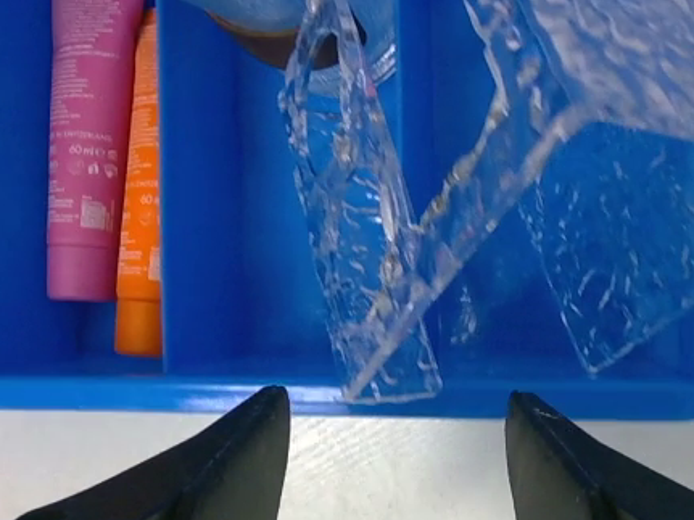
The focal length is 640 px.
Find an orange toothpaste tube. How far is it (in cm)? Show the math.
Location: (140, 324)
Opposite edges: (138, 42), (138, 354)
Size in pixels = 354 - 42 = 312 px
True size ~ 13.2 cm
Depth = focal length * true size / size in pixels = 640 * 13.2 / 312 = 27.1 cm
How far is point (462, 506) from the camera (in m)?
0.257
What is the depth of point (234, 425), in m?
0.116
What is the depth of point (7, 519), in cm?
30.3
